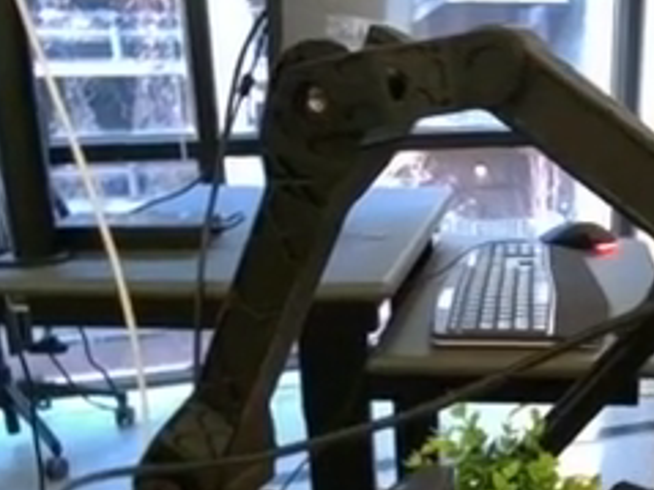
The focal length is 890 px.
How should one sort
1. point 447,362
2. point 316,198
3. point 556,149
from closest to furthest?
point 556,149 → point 316,198 → point 447,362

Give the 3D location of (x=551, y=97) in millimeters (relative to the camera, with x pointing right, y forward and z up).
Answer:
(110, 429, 72)

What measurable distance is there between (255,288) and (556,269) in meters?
0.771

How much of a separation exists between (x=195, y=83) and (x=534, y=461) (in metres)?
2.815

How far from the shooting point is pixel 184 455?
0.555 metres

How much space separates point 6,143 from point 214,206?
27.8 cm

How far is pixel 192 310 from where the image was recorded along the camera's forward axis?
0.992 m

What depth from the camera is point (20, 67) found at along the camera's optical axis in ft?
3.430

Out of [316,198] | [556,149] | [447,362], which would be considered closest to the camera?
[556,149]

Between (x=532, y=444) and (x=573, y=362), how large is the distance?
14.78 inches

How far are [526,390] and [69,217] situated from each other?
23.17 inches

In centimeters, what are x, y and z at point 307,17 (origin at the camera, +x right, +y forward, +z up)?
(-1.2, 96.5, 22.9)

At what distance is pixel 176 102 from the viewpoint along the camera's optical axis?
3.323 metres

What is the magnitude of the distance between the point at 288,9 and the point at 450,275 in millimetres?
435

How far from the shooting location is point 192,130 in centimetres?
327.4

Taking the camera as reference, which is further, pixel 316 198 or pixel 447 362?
pixel 447 362

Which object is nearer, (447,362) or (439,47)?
(439,47)

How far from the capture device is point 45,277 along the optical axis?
3.450 feet

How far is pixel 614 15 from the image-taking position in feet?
11.124

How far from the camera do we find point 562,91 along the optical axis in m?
0.427

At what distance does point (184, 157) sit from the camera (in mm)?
3355

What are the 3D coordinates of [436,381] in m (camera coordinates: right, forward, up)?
(0.116, 0.925, -0.144)
